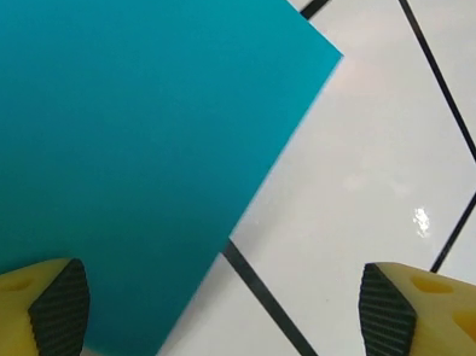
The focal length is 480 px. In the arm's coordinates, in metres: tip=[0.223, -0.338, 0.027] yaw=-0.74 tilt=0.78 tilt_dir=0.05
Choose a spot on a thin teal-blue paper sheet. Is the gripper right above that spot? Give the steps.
Thin teal-blue paper sheet: pixel (76, 76)
Going straight down, the gripper lands at: (178, 264)
Error right in the picture ≈ -0.025 m
Error up in the picture ≈ 0.041 m
Picture right, in the arm's axes = (cos(yaw), sin(yaw)) = (cos(-0.74), sin(-0.74)) = (0.738, -0.674)
Picture up, in the arm's axes = (-sin(yaw), cos(yaw)) = (0.674, 0.738)
Move = error right × picture right + error up × picture up = -0.025 × (0.738, -0.674) + 0.041 × (0.674, 0.738) = (0.009, 0.047) m
New position = tip + move = (0.223, -0.338) + (0.009, 0.047) = (0.232, -0.291) m
Length of the move = √(0.009² + 0.047²) = 0.048 m
Lined up (within 0.02 m)? 0.048 ≥ 0.02, so no
